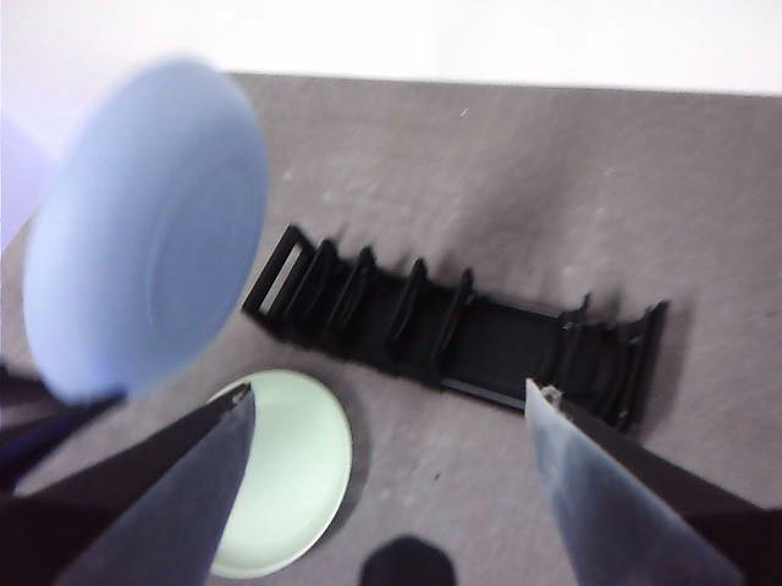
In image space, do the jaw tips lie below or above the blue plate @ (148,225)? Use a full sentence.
In the picture, the jaw tips are below the blue plate @ (148,225).

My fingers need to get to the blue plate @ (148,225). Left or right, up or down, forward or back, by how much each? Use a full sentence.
The arm brings its fingertips to the blue plate by translating the gripper 12.5 centimeters left, 0.4 centimeters up and 15.3 centimeters forward.

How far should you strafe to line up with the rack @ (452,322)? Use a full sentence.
Lining my fingers up with the rack takes a sideways move of 5.5 centimeters right.

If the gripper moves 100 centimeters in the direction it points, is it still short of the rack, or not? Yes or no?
No

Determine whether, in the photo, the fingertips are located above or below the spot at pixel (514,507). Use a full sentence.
The fingertips appear above the spot at pixel (514,507) in the photo.

